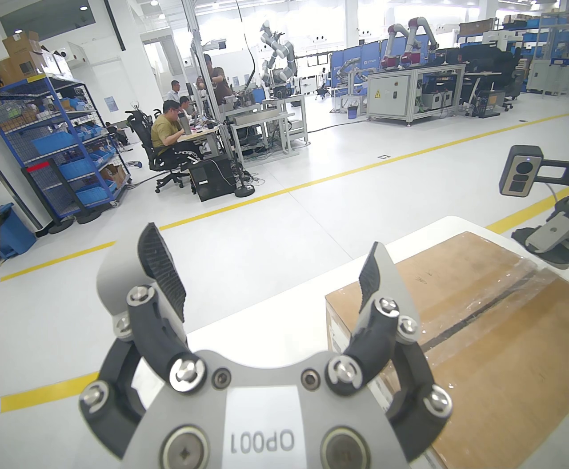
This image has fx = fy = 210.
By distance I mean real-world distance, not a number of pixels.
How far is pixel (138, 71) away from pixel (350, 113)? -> 5.4 m
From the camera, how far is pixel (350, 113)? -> 5.0 m
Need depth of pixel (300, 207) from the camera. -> 2.1 m
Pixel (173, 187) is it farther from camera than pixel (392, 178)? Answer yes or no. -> yes
